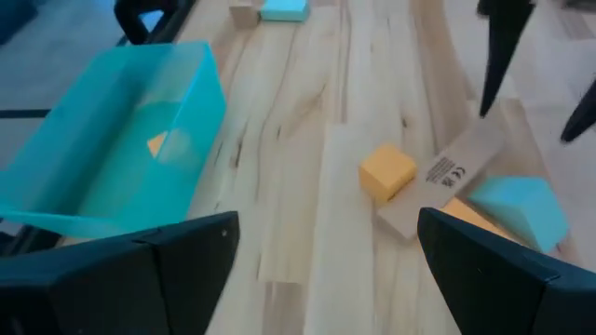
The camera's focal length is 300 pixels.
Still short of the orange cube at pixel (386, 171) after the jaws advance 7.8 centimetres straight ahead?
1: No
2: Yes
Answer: 2
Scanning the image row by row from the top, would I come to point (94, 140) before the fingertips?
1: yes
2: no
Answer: 1
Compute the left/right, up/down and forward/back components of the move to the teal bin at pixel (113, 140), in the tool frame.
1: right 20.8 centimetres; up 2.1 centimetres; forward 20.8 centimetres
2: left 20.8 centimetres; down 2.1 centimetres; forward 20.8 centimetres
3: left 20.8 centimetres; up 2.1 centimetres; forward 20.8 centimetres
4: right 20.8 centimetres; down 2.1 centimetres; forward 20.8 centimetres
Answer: 2
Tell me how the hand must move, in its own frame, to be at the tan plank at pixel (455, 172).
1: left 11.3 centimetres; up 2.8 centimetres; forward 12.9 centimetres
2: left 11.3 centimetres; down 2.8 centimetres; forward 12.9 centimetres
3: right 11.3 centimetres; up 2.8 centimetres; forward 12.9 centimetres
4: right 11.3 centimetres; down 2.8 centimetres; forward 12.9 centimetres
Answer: 4
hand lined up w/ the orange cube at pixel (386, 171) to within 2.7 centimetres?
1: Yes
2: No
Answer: 2
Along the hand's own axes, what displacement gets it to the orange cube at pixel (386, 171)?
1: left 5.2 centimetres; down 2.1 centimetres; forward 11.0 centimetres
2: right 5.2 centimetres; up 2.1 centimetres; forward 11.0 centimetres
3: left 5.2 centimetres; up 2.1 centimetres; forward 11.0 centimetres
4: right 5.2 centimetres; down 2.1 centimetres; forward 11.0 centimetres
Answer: 4
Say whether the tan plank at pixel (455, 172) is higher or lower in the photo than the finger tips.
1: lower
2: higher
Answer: 2
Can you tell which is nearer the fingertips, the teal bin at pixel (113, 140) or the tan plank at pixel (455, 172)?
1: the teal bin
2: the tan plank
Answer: 2
